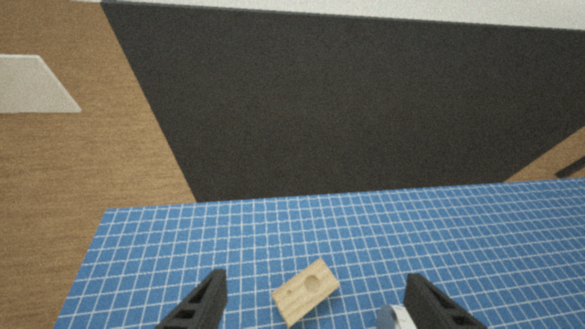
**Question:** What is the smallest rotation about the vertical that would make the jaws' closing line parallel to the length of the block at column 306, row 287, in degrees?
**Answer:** 35

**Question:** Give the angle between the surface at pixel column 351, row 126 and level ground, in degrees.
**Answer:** 90

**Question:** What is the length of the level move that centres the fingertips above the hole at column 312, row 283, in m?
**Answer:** 0.073

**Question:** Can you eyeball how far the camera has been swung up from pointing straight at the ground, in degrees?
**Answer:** 40

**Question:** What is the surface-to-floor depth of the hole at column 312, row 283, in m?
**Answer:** 0.008

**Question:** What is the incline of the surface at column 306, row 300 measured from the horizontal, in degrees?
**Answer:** 0

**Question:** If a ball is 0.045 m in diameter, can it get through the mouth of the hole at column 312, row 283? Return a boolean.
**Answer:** false

